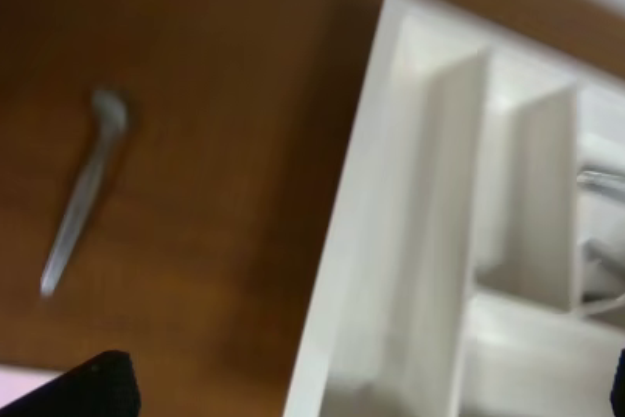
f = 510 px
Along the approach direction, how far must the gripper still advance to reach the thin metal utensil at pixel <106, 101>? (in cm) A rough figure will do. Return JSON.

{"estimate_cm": 25}

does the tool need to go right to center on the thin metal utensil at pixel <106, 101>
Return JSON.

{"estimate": false}

